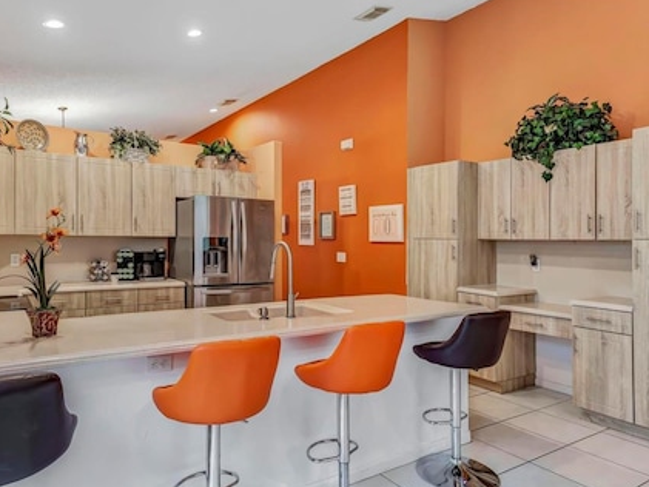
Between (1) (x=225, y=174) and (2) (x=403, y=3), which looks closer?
(2) (x=403, y=3)

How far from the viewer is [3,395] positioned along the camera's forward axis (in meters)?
1.29

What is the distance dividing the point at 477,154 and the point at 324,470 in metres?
3.50

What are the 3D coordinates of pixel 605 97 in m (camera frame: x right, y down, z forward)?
(2.20, -1.15, 3.98)

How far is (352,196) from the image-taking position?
5.53m

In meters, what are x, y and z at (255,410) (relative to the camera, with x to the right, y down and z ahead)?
(-0.28, 0.66, 1.83)

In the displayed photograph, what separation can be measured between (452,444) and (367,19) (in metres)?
3.92

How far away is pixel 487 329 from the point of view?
2.61m

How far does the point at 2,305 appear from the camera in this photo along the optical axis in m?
3.95

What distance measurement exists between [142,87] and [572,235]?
5279 mm

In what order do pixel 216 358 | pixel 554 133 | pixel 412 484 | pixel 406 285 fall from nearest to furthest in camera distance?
pixel 216 358
pixel 412 484
pixel 554 133
pixel 406 285

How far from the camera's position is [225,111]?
773cm

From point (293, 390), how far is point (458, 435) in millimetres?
1028

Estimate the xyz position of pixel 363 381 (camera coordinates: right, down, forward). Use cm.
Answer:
(17, 63, 217)

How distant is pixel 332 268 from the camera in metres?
5.81

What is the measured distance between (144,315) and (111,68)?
408 cm

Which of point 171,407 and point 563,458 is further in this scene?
point 563,458

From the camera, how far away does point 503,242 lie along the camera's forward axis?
4.78 m

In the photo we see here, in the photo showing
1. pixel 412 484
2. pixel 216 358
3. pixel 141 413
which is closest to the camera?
pixel 216 358

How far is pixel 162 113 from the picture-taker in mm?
7400

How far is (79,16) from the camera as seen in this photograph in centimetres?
415

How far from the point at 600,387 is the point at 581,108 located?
2.10m

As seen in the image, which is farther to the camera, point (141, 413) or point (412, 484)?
point (412, 484)
